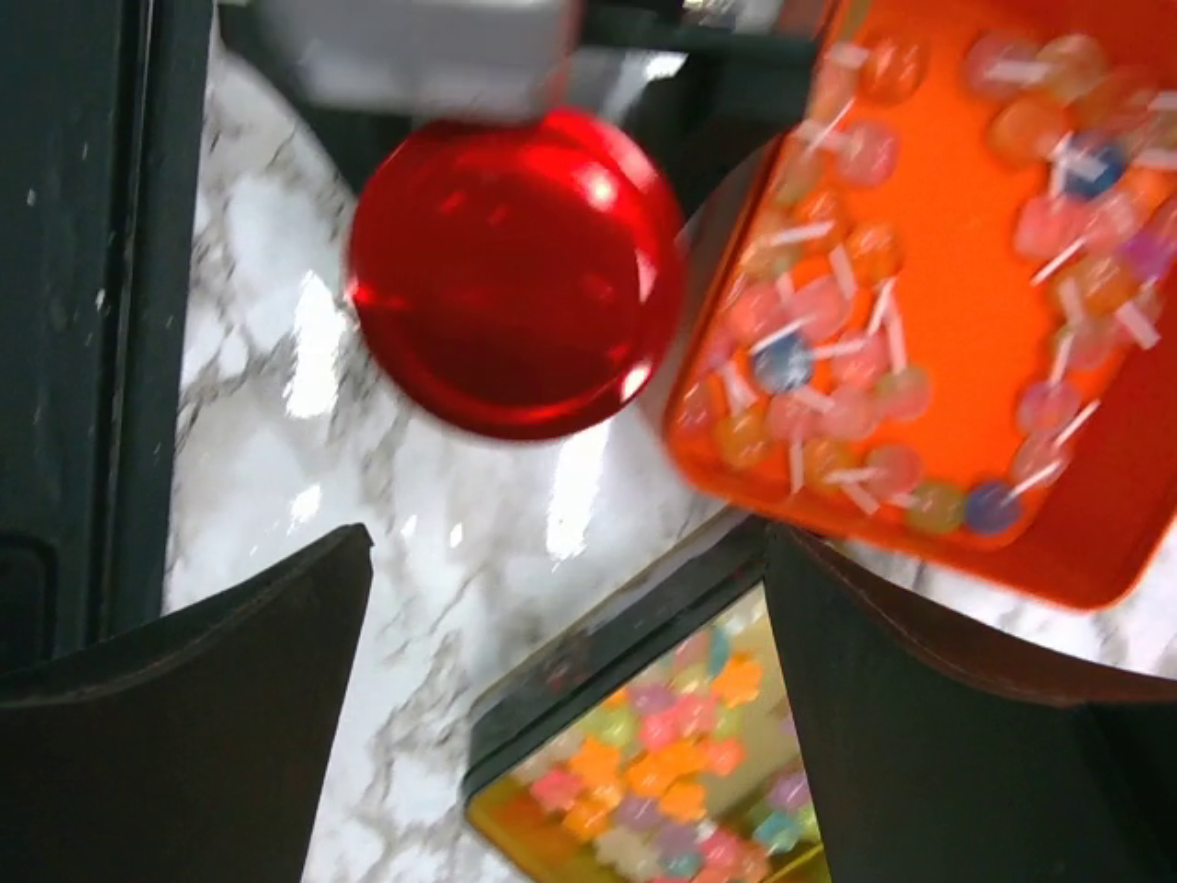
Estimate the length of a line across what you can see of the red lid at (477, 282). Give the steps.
Real span ≈ 6.2 cm
Endpoints: (352, 295), (683, 261)
Span in pixels = √((683 - 352)² + (295 - 261)²) = 333 px
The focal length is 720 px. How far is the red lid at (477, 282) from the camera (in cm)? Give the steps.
Depth = focal length · real span / span in pixels = 720 · 6.2 / 333 = 13.4 cm
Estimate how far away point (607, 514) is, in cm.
28.9
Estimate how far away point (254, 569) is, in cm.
28.2
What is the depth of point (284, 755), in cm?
10.8
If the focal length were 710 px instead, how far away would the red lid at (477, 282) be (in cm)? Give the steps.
Depth = focal length · real span / span in pixels = 710 · 6.2 / 333 = 13.2 cm
